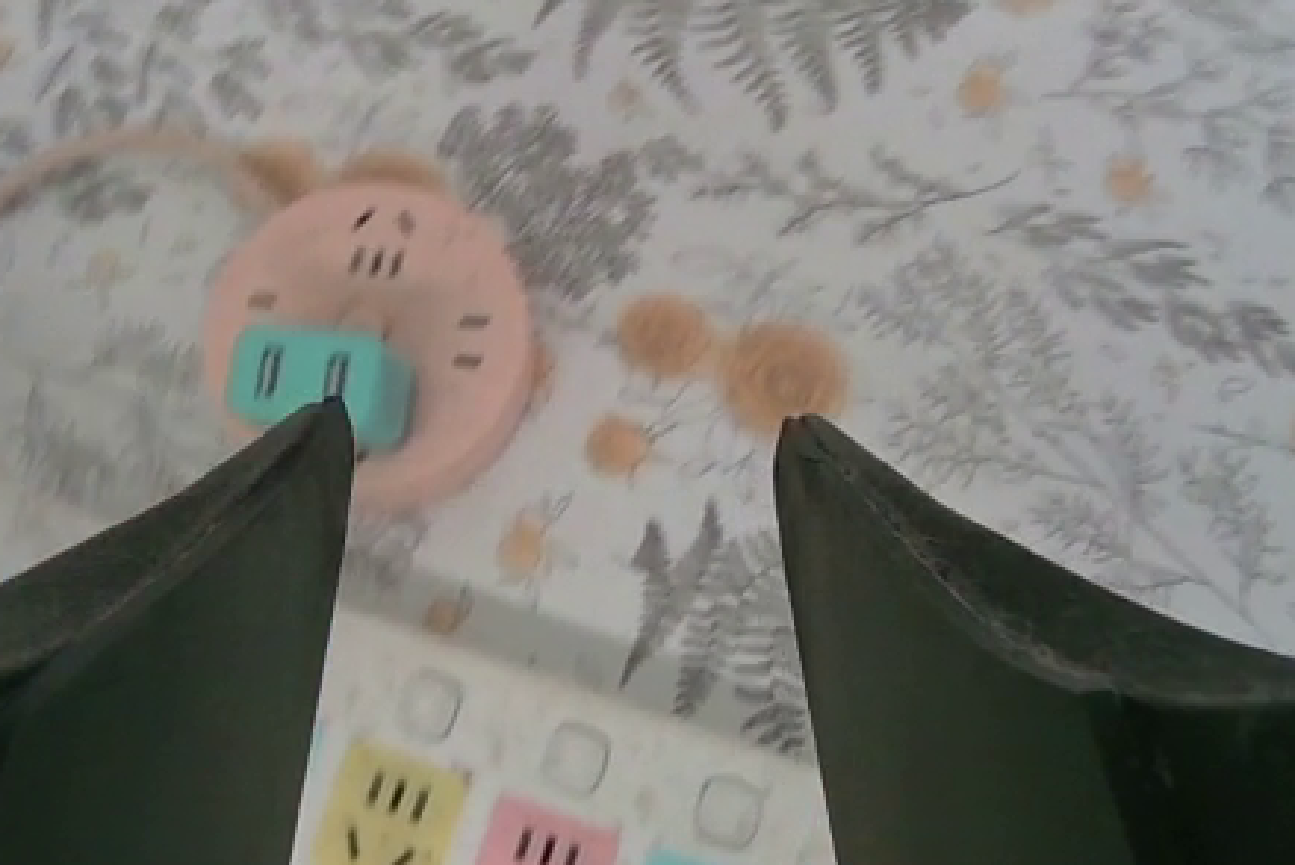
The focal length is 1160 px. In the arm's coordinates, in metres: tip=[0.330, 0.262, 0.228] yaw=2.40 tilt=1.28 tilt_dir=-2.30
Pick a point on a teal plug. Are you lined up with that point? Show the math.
Teal plug: pixel (290, 367)
Where the gripper would land if it went straight down: (605, 642)
Gap right in the picture ≈ -0.079 m
Gap up in the picture ≈ 0.059 m
Picture right, in the arm's axes = (cos(yaw), sin(yaw)) = (cos(2.40), sin(2.40)) = (-0.737, 0.675)
Picture up, in the arm's axes = (-sin(yaw), cos(yaw)) = (-0.675, -0.737)
Move = gap right × picture right + gap up × picture up = -0.079 × (-0.737, 0.675) + 0.059 × (-0.675, -0.737) = (0.018, -0.097) m
Goal = tip + move = (0.330, 0.262) + (0.018, -0.097) = (0.348, 0.165) m
Distance to move = √(0.018² + (-0.097)²) = 0.099 m
Lined up (within 0.02 m)? 0.099 ≥ 0.02, so no
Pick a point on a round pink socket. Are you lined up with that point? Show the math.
Round pink socket: pixel (382, 258)
Where the gripper would land if it went straight down: (605, 642)
Gap right in the picture ≈ -0.068 m
Gap up in the picture ≈ 0.111 m
Picture right, in the arm's axes = (cos(yaw), sin(yaw)) = (cos(2.40), sin(2.40)) = (-0.737, 0.675)
Picture up, in the arm's axes = (-sin(yaw), cos(yaw)) = (-0.675, -0.737)
Move = gap right × picture right + gap up × picture up = -0.068 × (-0.737, 0.675) + 0.111 × (-0.675, -0.737) = (-0.025, -0.128) m
Goal = tip + move = (0.330, 0.262) + (-0.025, -0.128) = (0.305, 0.134) m
Distance to move = √((-0.025)² + (-0.128)²) = 0.130 m
Lined up (within 0.02 m)? 0.130 ≥ 0.02, so no
